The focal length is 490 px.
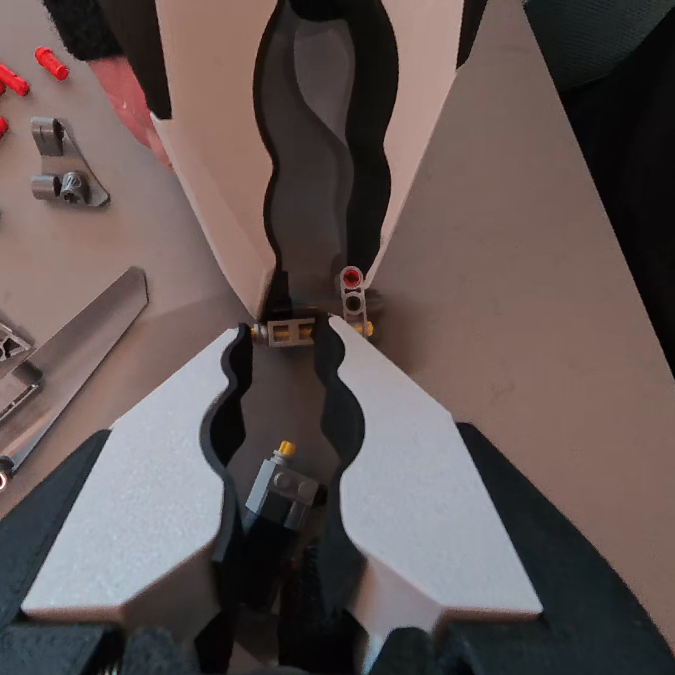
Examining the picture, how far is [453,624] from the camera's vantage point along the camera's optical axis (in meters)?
0.061

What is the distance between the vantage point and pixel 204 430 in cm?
8.9

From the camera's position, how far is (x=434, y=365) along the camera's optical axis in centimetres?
17.6

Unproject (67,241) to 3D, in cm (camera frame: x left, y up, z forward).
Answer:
(9.0, 3.1, 15.5)

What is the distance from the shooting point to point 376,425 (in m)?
0.094

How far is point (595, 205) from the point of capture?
200 millimetres

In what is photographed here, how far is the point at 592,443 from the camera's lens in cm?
18.4

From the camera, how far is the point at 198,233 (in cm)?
16.5

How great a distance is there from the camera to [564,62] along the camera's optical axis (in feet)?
1.244

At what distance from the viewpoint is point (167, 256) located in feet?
0.530

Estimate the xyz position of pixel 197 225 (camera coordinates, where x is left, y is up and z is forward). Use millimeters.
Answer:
(49, 37, 166)
